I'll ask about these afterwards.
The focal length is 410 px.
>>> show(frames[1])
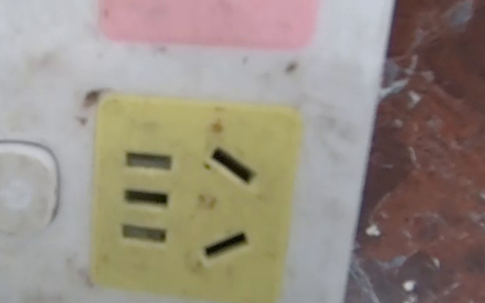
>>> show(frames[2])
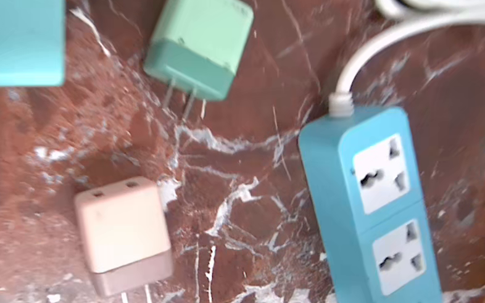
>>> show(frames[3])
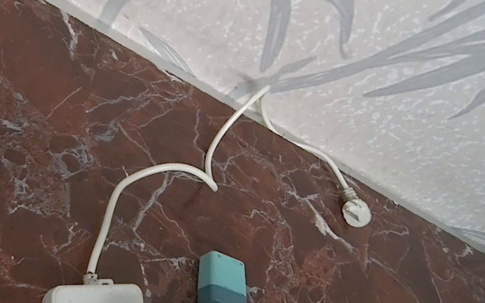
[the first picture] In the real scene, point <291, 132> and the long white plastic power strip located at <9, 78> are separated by 2 inches, point to point.
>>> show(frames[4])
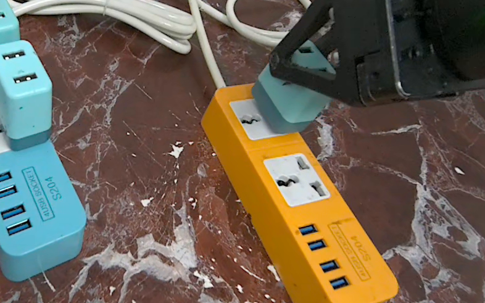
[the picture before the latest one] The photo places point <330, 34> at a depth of 21 inches.
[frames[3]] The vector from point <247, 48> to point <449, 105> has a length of 11 inches.
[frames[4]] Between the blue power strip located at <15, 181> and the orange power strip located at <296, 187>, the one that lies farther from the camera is the orange power strip.
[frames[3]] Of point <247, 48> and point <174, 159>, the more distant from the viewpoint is point <247, 48>.
